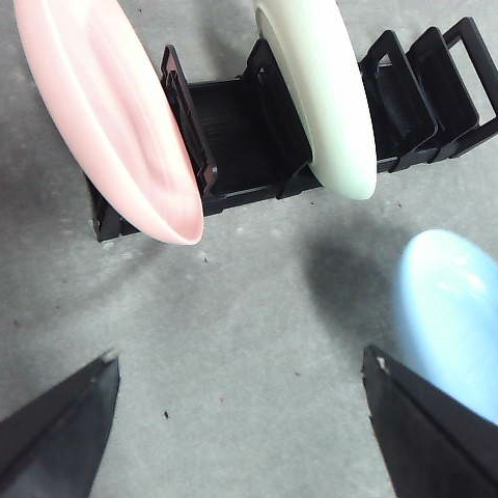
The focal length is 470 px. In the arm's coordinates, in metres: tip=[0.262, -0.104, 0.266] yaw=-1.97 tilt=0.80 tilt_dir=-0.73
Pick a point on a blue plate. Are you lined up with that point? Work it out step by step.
Blue plate: pixel (477, 322)
Spot straight below the gripper: (139, 414)
Offset right in the picture ≈ 0.263 m
Offset up in the picture ≈ 0.072 m
Picture right, in the arm's axes = (cos(yaw), sin(yaw)) = (cos(-1.97), sin(-1.97)) = (-0.389, -0.921)
Picture up, in the arm's axes = (-sin(yaw), cos(yaw)) = (0.921, -0.389)
Move = offset right × picture right + offset up × picture up = 0.263 × (-0.389, -0.921) + 0.072 × (0.921, -0.389) = (-0.036, -0.270) m
Goal = tip + move = (0.262, -0.104) + (-0.036, -0.270) = (0.226, -0.374) m
Distance to move = √((-0.036)² + (-0.270)²) = 0.272 m
Lined up (within 0.02 m)? 0.272 ≥ 0.02, so no
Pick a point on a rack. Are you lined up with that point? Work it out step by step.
Rack: pixel (245, 135)
Spot straight below the gripper: (139, 414)
Offset right in the picture ≈ 0.074 m
Offset up in the picture ≈ 0.237 m
Picture right, in the arm's axes = (cos(yaw), sin(yaw)) = (cos(-1.97), sin(-1.97)) = (-0.389, -0.921)
Picture up, in the arm's axes = (-sin(yaw), cos(yaw)) = (0.921, -0.389)
Move = offset right × picture right + offset up × picture up = 0.074 × (-0.389, -0.921) + 0.237 × (0.921, -0.389) = (0.189, -0.160) m
Goal = tip + move = (0.262, -0.104) + (0.189, -0.160) = (0.451, -0.264) m
Distance to move = √(0.189² + (-0.160)²) = 0.248 m
Lined up (within 0.02 m)? 0.248 ≥ 0.02, so no
